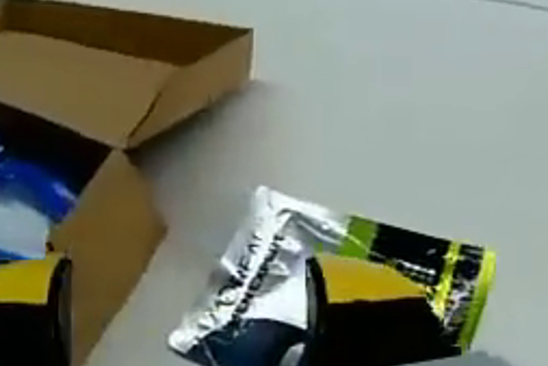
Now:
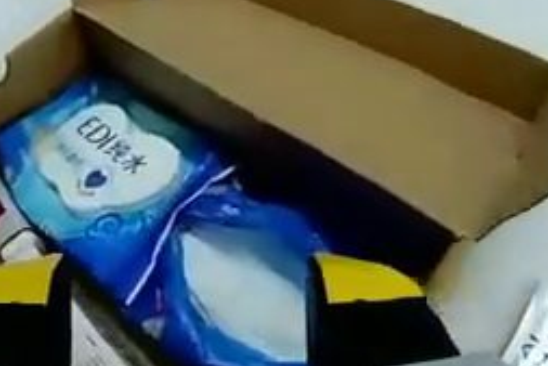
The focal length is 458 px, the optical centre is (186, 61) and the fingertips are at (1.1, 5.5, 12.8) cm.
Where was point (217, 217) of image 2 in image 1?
out of view
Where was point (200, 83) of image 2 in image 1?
out of view
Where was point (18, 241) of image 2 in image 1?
out of view
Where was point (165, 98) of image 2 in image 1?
out of view
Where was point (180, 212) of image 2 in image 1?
out of view
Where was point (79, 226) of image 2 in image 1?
out of view
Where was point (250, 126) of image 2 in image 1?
[3, 113]
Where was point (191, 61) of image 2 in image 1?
out of view
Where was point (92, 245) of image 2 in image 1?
out of view
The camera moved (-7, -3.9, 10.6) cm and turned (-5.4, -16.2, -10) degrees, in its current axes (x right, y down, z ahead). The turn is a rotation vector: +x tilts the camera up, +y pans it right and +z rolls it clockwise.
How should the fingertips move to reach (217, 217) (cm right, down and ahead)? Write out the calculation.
Same point in image 1: out of view, so can't triangulate
Estimated depth ≈ 21.0 cm
Right of the camera ≈ 1.5 cm
Down from the camera ≈ 7.5 cm
Offset = (right, down, depth) - fingertips = (1.5, 7.5, 21.0) - (1.1, 5.5, 12.8) = (0.4, 2.0, 8.2) cm
Is that point where the fingertips would close? no
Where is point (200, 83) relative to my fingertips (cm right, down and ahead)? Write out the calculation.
Same point in image 1: out of view, so can't triangulate
Estimated depth ≈ 22.9 cm
Right of the camera = (x - centre x) × depth / focal length = (200 - 186) × 22.9 / 458 = 0.7 cm
Down from the camera = (y - centre y) × depth / focal length = (83 - 61) × 22.9 / 458 = 1.1 cm
Offset = (right, down, depth) - fingertips = (0.7, 1.1, 22.9) - (1.1, 5.5, 12.8) = (-0.4, -4.4, 10.1) cm
Is that point where the fingertips would close? no
